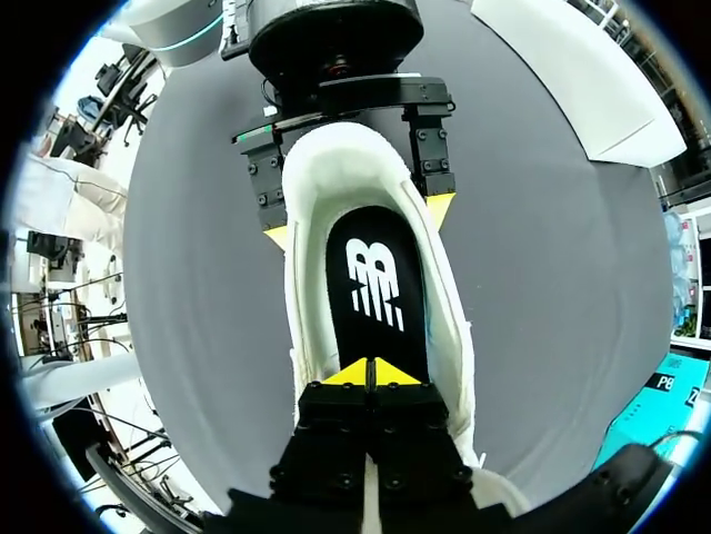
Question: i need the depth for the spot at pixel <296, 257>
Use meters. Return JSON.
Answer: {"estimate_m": 0.100}

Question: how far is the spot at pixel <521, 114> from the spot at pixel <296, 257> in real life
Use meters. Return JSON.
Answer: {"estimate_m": 0.282}

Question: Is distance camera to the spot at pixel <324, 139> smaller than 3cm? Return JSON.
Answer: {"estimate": false}

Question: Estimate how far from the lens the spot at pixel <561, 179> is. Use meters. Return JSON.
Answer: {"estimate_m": 0.174}

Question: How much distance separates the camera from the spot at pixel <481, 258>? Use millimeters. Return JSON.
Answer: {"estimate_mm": 176}

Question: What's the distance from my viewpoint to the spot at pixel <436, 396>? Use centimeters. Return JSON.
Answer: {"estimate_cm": 7.7}

